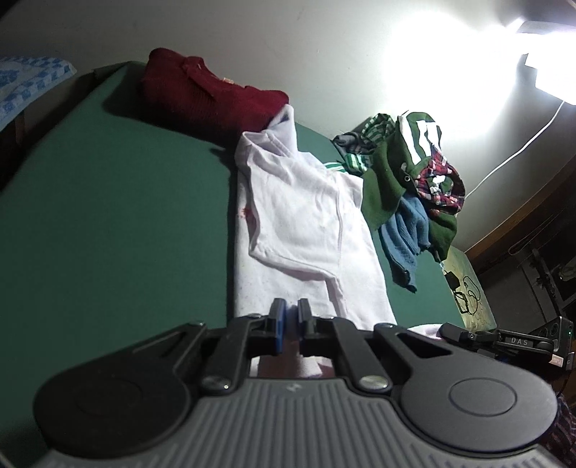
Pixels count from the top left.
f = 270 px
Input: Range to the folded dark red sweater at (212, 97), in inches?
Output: It's 13.2 in away.
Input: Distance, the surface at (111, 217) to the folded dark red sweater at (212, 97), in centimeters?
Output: Close to 22.8 cm.
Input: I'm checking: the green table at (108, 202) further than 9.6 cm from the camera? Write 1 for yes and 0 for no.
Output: 1
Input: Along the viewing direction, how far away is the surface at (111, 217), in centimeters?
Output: I'd say 21.1 cm.
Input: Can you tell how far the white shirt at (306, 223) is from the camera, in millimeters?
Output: Maybe 341 mm.
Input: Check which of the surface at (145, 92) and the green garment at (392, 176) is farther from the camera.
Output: The green garment at (392, 176) is deeper.
